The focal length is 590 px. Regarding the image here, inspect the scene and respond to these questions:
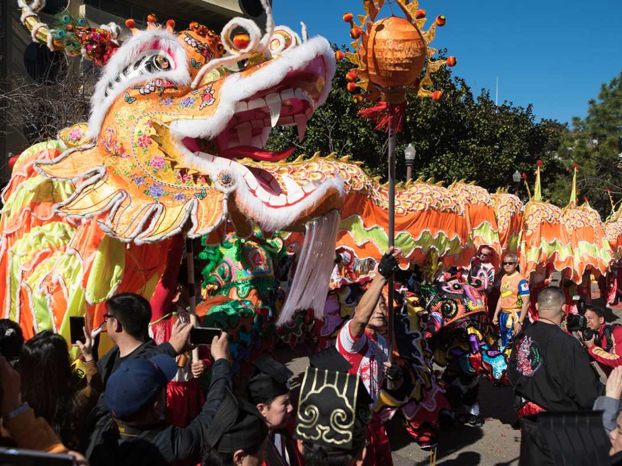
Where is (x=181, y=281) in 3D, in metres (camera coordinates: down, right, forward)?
(0.31, -0.84, 3.78)

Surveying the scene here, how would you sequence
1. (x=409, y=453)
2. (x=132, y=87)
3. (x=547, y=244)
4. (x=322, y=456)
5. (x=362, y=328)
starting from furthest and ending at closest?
(x=547, y=244), (x=409, y=453), (x=132, y=87), (x=362, y=328), (x=322, y=456)

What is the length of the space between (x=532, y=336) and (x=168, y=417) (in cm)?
201

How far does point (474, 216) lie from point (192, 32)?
479 cm

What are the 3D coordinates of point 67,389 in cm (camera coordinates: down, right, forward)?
(59, -92, 221)

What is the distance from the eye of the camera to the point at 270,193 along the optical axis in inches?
120

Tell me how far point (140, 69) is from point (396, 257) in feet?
6.00

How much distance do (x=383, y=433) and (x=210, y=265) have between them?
6.14ft

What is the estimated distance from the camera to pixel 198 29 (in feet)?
11.7

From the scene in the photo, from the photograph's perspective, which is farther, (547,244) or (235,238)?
(547,244)

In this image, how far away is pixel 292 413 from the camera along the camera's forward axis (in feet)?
11.0

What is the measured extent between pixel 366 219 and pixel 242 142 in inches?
119

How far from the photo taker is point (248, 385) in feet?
7.16

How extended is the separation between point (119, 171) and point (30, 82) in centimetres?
1550

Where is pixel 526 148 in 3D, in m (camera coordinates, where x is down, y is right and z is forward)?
(-2.65, 6.73, 18.38)

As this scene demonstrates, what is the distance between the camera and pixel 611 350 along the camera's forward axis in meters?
3.71

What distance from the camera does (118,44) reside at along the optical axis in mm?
3600

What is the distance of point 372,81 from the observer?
3.27 metres

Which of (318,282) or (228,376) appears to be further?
(318,282)

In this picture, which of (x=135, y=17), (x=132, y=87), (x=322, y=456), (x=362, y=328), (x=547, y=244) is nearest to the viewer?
(x=322, y=456)

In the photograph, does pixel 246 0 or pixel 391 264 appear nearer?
pixel 391 264

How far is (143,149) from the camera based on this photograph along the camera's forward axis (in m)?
3.18

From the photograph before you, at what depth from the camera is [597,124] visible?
995 inches
